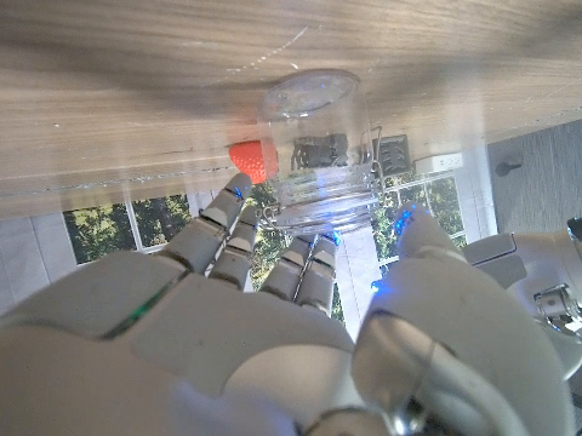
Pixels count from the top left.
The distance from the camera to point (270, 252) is 70.1 cm.
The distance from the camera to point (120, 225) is 60.3 cm.
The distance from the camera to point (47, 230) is 57.1 cm.
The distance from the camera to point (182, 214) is 63.8 cm.
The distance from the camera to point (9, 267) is 55.6 cm.
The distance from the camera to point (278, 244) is 70.6 cm.
